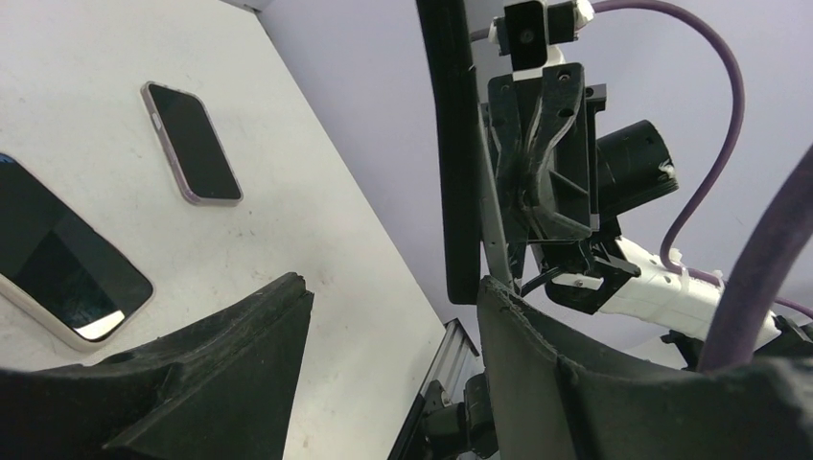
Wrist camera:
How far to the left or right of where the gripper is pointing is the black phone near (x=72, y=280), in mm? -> 232 mm left
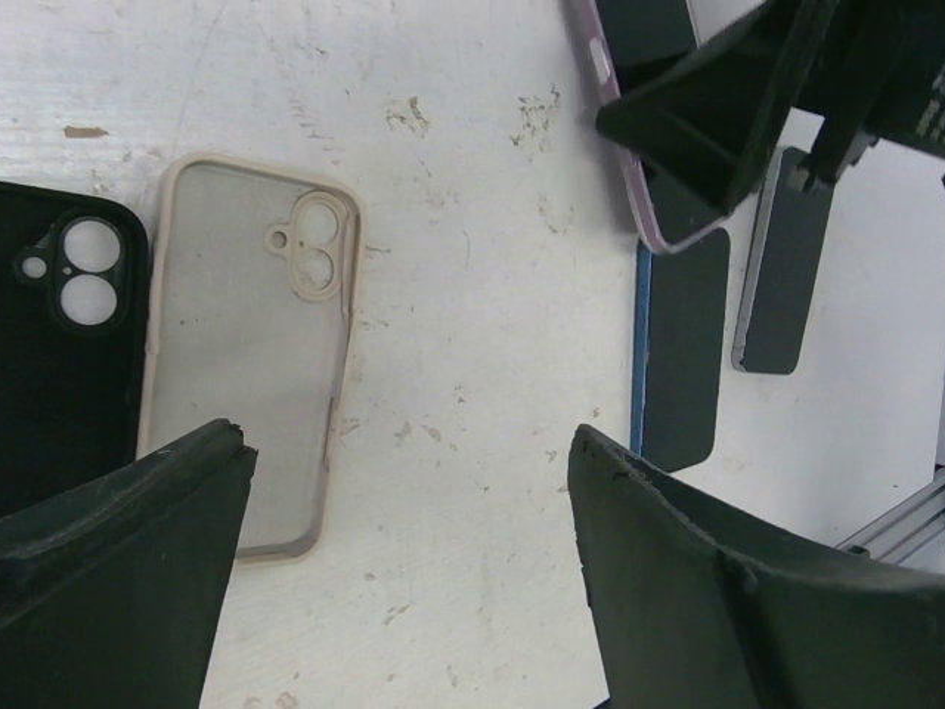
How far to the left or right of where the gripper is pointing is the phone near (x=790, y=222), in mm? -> 240 mm right
